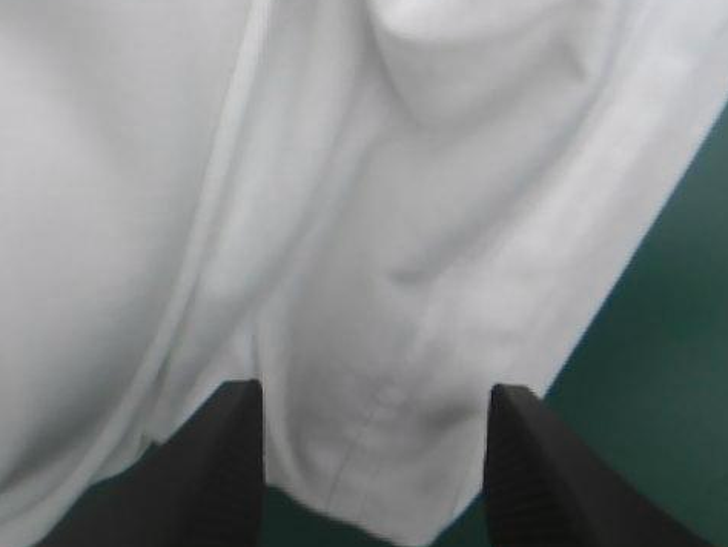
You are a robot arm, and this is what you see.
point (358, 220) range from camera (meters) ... 0.138
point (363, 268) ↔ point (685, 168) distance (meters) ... 0.058
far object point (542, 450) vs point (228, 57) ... point (228, 57)
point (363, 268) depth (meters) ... 0.137
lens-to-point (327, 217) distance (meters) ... 0.140
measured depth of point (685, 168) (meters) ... 0.129
